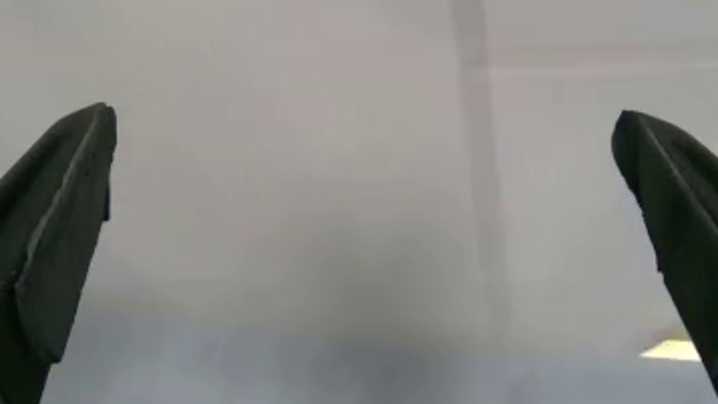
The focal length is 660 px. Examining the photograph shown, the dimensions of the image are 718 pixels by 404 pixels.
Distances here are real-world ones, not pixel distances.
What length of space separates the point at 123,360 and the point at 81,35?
0.66m

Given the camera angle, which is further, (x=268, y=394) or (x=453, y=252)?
(x=268, y=394)

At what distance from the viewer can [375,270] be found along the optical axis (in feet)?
2.03

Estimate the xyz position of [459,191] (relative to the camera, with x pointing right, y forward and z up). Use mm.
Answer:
(73, 493, 8)

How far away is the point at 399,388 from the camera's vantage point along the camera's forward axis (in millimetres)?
845

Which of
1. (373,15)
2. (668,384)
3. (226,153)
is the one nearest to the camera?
(373,15)

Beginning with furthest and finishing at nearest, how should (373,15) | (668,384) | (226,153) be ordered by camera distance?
(668,384) > (226,153) > (373,15)

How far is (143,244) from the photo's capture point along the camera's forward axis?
0.65m

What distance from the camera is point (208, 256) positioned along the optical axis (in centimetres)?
64.7

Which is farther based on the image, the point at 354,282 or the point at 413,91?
the point at 354,282

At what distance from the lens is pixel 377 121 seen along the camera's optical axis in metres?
0.44

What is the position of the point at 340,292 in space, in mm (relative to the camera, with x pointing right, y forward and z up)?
(-19, 672, -90)

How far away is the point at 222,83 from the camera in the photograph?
1.402ft

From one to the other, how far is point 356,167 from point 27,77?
9.69 inches

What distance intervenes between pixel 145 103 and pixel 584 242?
34.8 cm

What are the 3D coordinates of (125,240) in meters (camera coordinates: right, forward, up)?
(-0.232, 0.647, -0.038)

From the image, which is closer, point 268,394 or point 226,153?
point 226,153

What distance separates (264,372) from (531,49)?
25.67 inches

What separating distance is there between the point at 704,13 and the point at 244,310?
56.2 cm

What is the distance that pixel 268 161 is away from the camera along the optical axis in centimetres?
49.4

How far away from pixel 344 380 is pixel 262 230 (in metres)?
0.35

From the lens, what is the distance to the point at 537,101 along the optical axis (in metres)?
0.40

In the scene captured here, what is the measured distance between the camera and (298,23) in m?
0.37
